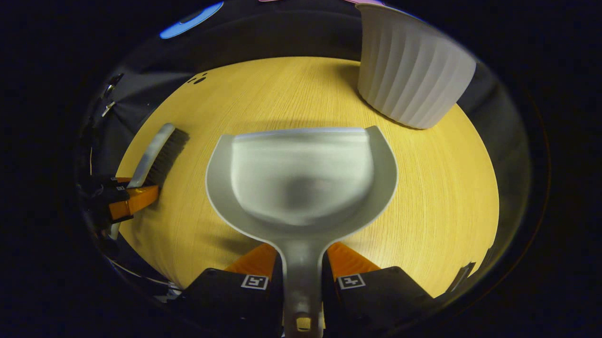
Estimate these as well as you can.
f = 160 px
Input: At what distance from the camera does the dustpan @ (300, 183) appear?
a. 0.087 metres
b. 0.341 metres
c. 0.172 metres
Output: c. 0.172 metres
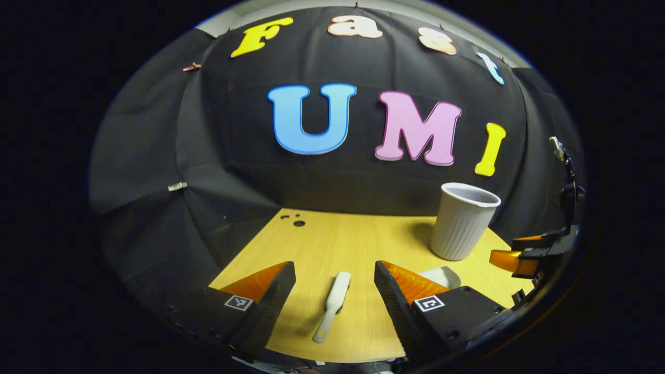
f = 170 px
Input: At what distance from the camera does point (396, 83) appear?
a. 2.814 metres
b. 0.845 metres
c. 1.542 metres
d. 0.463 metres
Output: d. 0.463 metres
